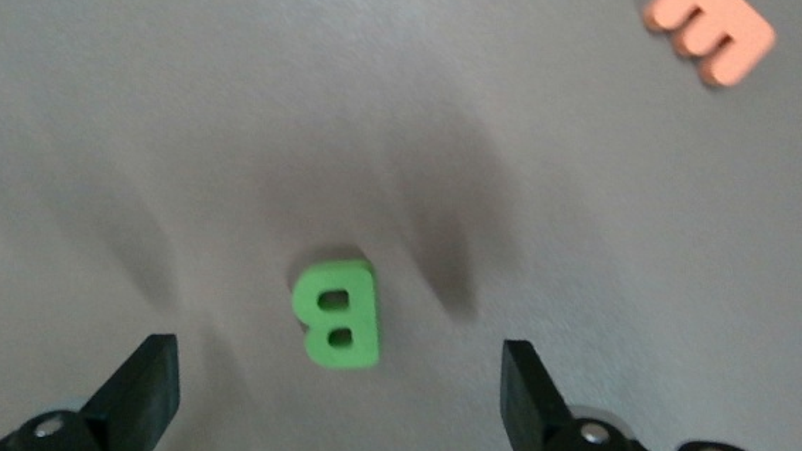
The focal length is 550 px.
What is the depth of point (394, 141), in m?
0.16
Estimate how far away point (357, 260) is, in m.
0.17
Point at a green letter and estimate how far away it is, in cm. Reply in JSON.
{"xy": [335, 301], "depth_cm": 16.8}
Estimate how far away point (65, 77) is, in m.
0.16
